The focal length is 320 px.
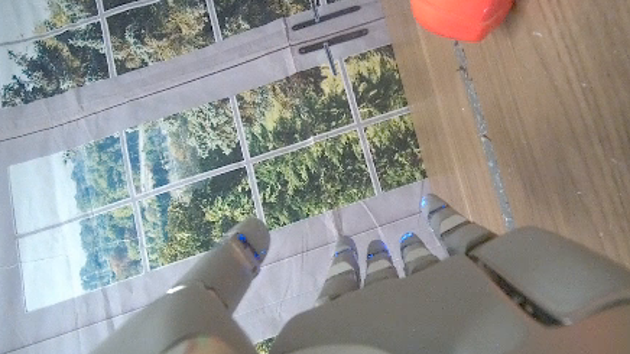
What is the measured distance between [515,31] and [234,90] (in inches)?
19.38

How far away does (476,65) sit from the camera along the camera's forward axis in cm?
24.6

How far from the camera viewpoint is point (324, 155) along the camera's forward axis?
21.72 inches

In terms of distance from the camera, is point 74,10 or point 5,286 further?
point 74,10

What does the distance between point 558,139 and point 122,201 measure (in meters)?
0.63

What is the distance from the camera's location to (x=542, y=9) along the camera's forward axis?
0.16 metres

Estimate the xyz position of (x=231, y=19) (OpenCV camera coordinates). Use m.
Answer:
(-0.141, -0.256, 0.630)

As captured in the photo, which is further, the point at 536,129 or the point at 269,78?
the point at 269,78

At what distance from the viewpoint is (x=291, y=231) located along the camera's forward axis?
535 millimetres

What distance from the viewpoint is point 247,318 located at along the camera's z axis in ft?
1.70

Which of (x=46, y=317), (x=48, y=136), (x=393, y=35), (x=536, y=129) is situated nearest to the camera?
(x=536, y=129)

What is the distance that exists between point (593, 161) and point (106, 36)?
30.09 inches

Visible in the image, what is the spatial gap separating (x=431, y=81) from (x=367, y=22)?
0.25m

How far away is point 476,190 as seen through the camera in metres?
0.30

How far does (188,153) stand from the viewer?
0.59 metres

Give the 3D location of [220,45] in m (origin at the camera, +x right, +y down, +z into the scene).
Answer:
(-0.160, -0.212, 0.625)

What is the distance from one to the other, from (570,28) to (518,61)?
0.05 metres

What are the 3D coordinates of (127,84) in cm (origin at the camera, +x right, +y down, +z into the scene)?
(-32.0, -14.6, 64.2)

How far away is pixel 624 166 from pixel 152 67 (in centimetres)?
68.6

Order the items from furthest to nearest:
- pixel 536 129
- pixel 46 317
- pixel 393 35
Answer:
pixel 46 317 > pixel 393 35 > pixel 536 129

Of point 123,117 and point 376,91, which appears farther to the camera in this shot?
point 123,117

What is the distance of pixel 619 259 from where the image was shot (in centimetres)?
13.2

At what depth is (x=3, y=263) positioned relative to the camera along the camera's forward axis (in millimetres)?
604
